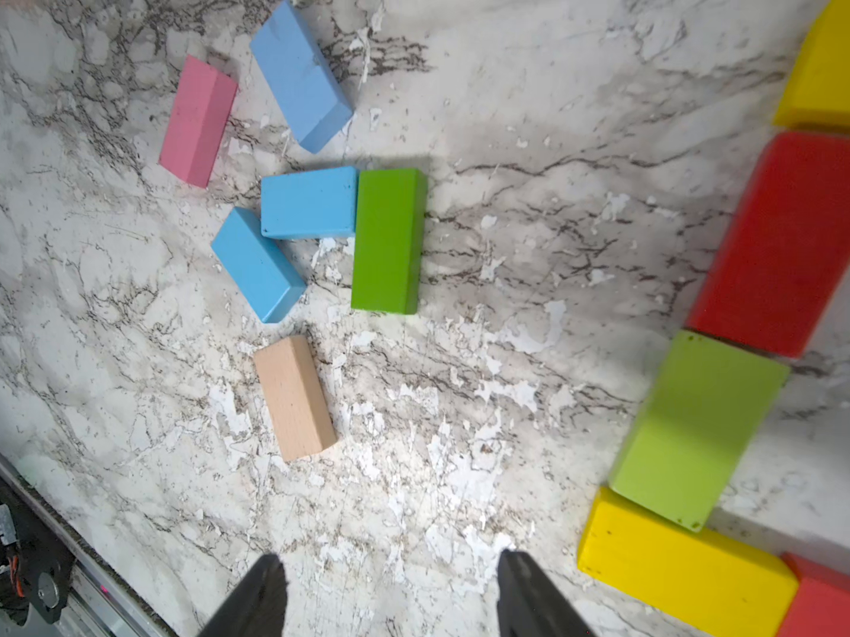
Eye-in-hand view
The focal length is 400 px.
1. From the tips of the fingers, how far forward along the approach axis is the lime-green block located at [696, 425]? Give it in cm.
approximately 5.1 centimeters
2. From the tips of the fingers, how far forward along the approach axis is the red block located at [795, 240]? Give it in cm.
approximately 6.3 centimeters
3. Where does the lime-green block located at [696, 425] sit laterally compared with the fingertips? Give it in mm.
right 108 millimeters
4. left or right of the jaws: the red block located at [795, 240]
right
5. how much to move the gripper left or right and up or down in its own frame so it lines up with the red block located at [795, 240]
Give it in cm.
right 12.7 centimeters, up 6.2 centimeters
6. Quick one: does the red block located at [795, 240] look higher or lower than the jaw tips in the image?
higher
